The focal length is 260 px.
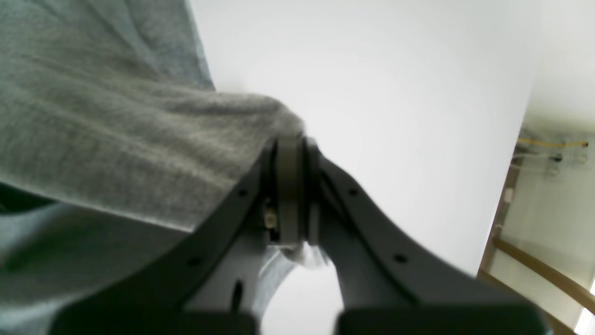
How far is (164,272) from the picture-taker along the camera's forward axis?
0.056m

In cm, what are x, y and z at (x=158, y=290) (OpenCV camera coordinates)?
(-2.8, 2.5, 5.1)

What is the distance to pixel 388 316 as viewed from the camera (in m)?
0.040

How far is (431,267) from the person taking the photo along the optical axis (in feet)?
0.186

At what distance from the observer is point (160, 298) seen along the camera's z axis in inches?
1.94

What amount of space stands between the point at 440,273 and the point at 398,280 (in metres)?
0.010

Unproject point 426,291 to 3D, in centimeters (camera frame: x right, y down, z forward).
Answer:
(2.6, 2.5, 5.1)

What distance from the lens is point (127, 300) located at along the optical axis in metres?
0.048

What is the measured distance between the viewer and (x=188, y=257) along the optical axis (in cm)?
6.0

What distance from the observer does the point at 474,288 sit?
52 mm

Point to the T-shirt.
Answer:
[115,153]

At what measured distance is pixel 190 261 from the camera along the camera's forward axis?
5.9 cm
